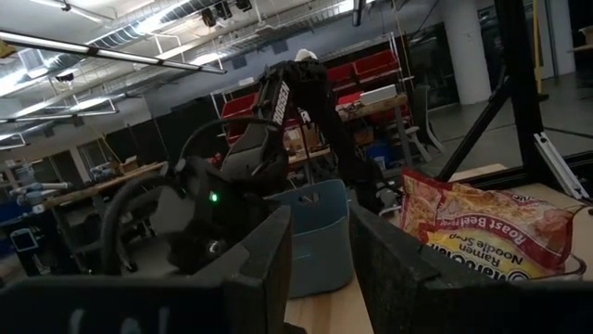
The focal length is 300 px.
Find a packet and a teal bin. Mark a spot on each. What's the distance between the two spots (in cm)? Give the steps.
Packet: at (501, 231), depth ≈ 30.0 cm
Teal bin: at (321, 274), depth ≈ 48.5 cm
Offset in the image plane ≈ 19.9 cm
Depth offset = 48.5 - 30.0 = 18.5 cm
Total distance = √(offset in the image plane² + depth offset²) = √(19.9² + 18.5²) = 27.2 cm
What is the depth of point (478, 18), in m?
4.636
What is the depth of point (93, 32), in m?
3.738
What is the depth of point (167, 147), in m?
4.514
